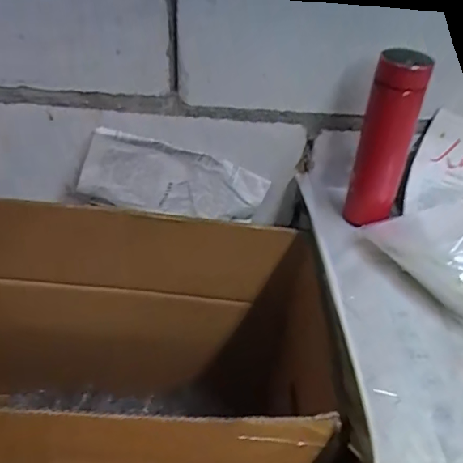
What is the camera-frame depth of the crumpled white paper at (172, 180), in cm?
72.5
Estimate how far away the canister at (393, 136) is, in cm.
62.9
